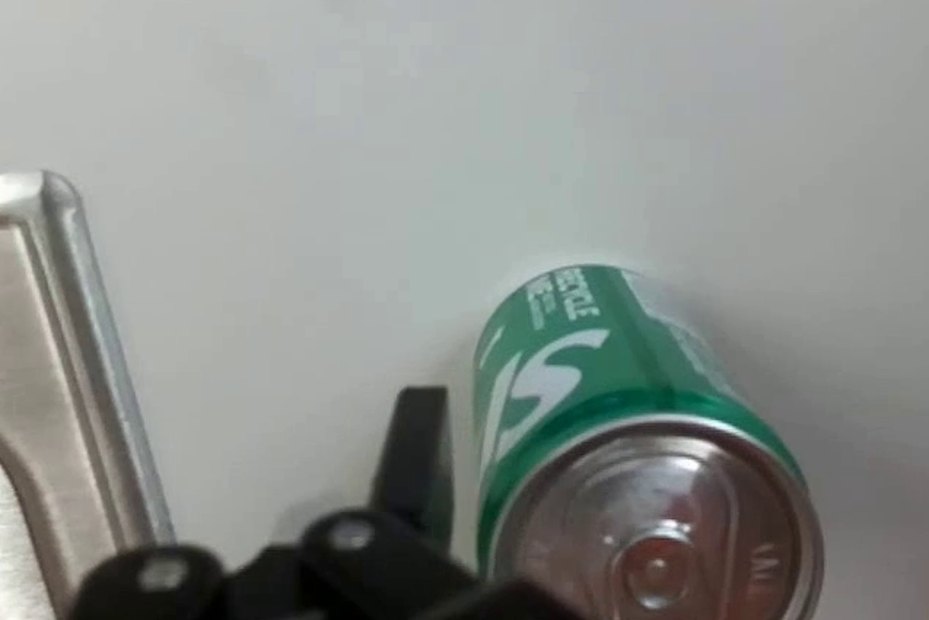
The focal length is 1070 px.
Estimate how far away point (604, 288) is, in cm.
24.9
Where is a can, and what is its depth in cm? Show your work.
Position in the image: (585, 374)
Opposite edges: (481, 464), (797, 461)
Apparent size = sqrt((797 - 481)^2 + (464 - 461)^2) = 316 px
Real size: about 5.5 cm
Depth = focal length * real size / apparent size = 1070 * 5.5 / 316 = 18.6 cm
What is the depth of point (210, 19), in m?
0.248
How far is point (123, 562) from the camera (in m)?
0.109
